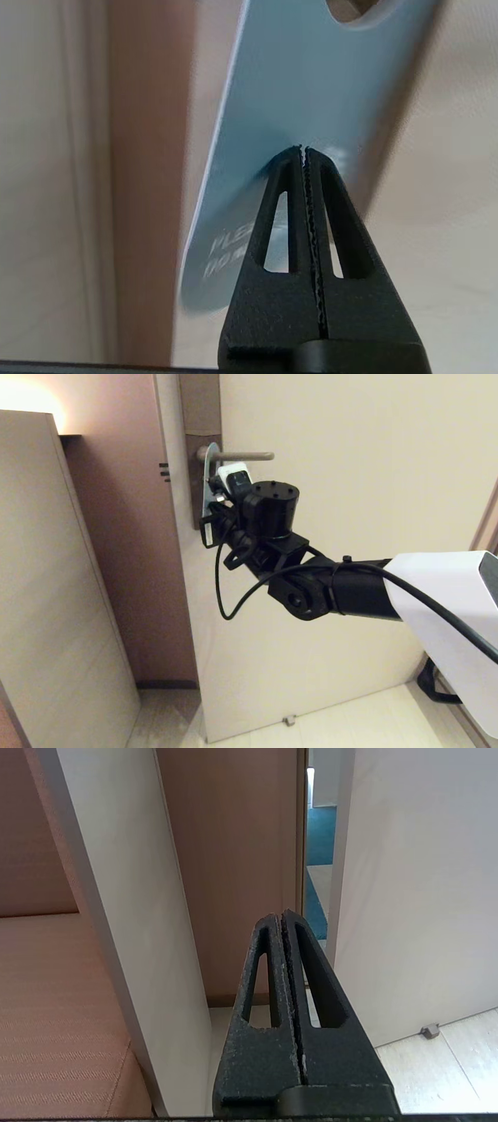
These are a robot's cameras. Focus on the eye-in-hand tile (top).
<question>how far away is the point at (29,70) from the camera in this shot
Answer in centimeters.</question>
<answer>45.6</answer>
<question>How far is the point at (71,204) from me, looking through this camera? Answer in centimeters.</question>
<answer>59.0</answer>
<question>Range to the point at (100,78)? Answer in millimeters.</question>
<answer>542</answer>
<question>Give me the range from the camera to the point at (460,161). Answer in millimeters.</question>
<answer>171</answer>
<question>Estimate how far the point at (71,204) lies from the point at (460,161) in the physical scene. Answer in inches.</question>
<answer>22.0</answer>
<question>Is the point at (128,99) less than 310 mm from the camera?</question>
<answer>nope</answer>
